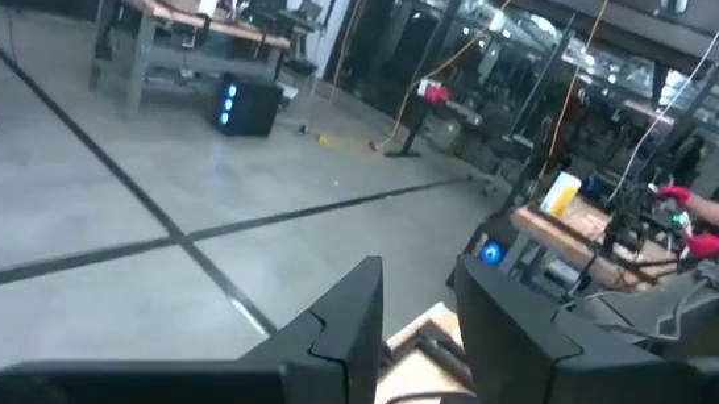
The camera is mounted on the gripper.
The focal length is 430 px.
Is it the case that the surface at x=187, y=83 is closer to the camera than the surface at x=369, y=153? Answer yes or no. Yes.
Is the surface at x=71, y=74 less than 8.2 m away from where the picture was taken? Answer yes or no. Yes.
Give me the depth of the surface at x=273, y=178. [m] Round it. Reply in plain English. Roughly 3.2 m from the viewpoint.
